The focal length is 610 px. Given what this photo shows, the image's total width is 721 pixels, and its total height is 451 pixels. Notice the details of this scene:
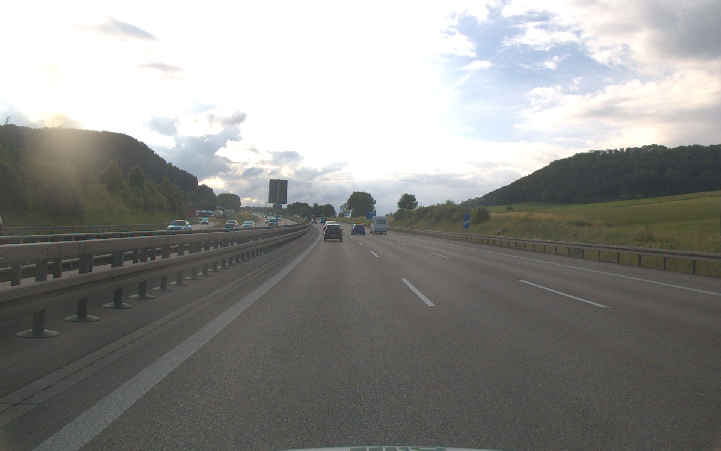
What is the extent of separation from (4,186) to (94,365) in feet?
165

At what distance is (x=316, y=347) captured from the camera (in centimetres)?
750

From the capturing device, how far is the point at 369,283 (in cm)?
1550

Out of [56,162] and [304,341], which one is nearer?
[304,341]

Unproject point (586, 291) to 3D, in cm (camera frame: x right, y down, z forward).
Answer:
(527, 159, 1454)

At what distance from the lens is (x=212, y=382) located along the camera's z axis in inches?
226

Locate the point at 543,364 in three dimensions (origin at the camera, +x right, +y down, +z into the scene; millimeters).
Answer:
(1952, 1491, 6663)

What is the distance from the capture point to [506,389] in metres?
5.66

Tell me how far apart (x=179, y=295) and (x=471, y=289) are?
6764mm

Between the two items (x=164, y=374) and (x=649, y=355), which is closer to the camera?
(x=164, y=374)

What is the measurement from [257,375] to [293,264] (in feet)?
54.1

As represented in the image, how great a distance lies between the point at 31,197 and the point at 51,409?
181ft

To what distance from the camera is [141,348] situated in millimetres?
7275

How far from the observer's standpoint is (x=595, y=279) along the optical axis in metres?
17.5

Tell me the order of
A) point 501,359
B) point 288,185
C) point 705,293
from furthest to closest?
point 288,185, point 705,293, point 501,359

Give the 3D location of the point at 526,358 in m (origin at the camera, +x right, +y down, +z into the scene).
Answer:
(1.86, 1.51, 7.04)

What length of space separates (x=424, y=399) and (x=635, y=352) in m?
3.53

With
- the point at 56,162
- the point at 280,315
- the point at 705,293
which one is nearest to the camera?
the point at 280,315

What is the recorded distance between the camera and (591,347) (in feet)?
25.4

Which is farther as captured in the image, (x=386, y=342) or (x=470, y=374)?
(x=386, y=342)

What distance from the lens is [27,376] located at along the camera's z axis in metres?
5.77

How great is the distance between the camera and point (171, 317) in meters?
9.52

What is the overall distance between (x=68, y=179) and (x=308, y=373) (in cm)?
6717
